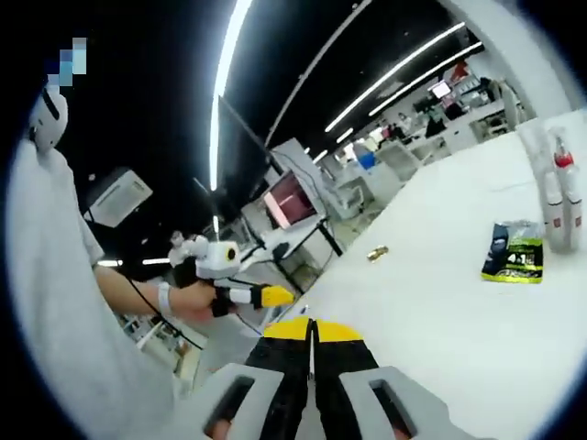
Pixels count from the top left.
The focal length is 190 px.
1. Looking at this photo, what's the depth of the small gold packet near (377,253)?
The distance from the camera to the small gold packet near (377,253) is 51.4 cm.
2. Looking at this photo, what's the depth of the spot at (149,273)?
The distance from the camera to the spot at (149,273) is 395.1 cm.
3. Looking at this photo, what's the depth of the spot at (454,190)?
The distance from the camera to the spot at (454,190) is 49.6 cm.
